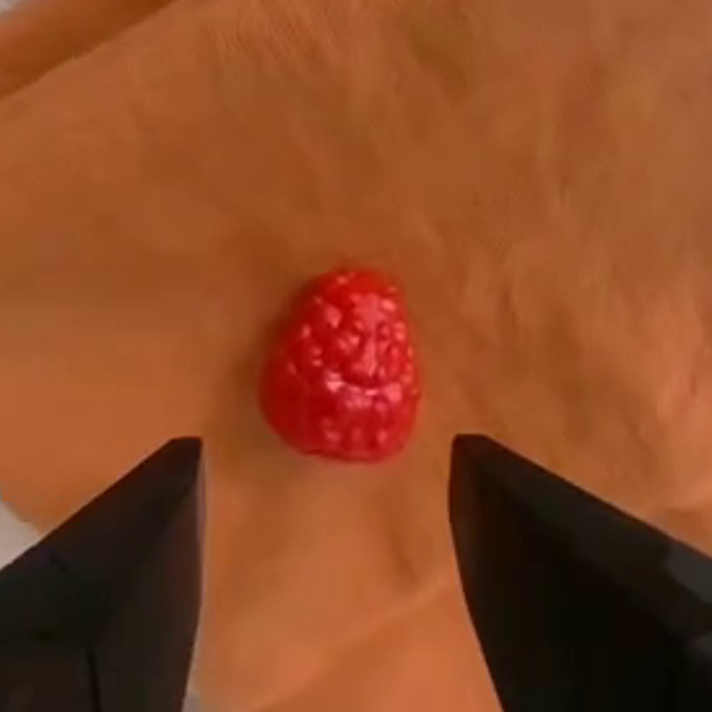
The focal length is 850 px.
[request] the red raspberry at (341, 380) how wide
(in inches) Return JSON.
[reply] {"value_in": 0.8}
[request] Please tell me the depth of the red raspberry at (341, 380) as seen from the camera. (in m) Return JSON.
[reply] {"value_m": 0.118}
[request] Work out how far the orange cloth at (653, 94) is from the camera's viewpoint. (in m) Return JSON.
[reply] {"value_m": 0.108}
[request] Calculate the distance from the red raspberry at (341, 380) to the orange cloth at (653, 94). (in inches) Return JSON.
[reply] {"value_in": 2.2}
